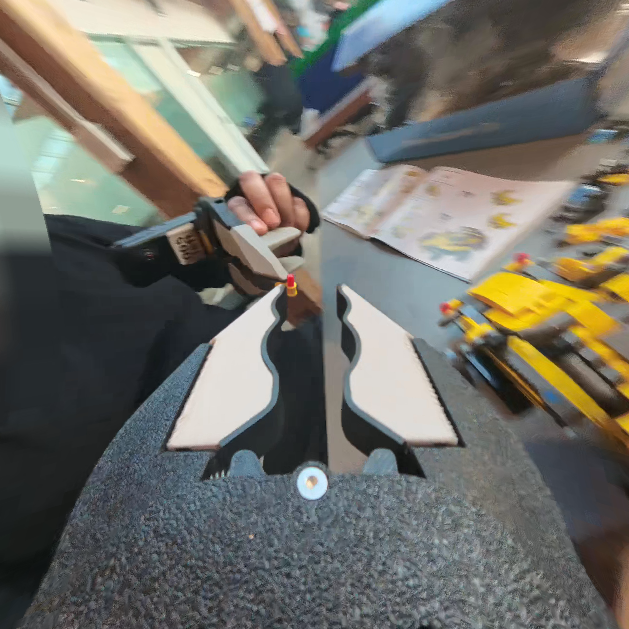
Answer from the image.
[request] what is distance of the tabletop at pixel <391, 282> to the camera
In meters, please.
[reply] Measured from the camera, the tabletop at pixel <391, 282> is 0.312 meters away.
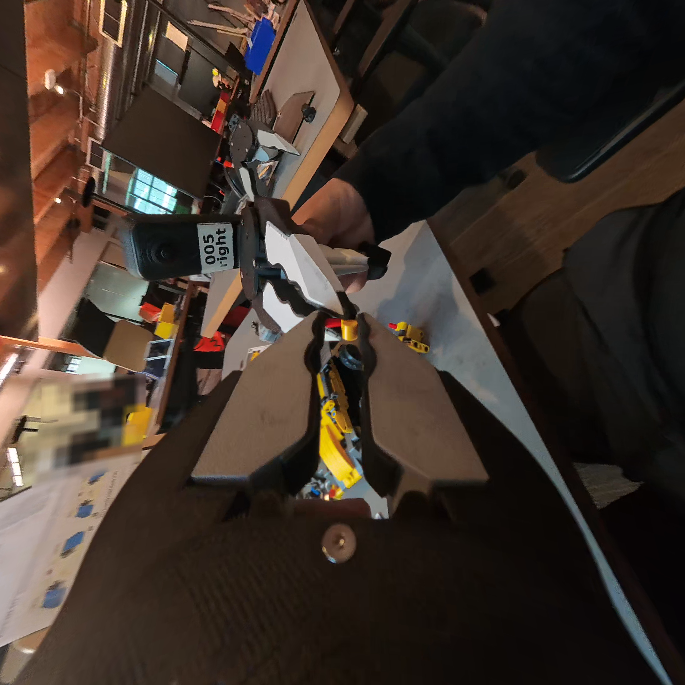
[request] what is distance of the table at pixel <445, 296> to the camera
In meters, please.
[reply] Measured from the camera, the table at pixel <445, 296> is 0.292 meters away.
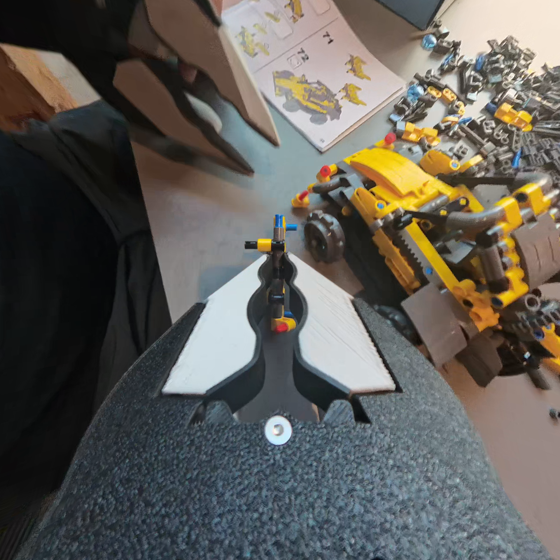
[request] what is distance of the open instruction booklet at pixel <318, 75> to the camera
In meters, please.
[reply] Measured from the camera, the open instruction booklet at pixel <318, 75> is 0.232 meters away.
